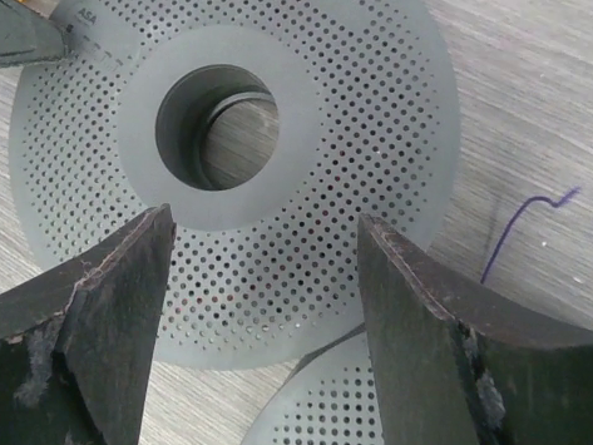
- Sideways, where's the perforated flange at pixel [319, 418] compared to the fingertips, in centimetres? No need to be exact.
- right: 2 centimetres
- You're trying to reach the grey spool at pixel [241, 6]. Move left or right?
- left
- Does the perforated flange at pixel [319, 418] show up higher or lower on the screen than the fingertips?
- lower
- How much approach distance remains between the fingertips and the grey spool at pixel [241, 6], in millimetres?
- 121 millimetres
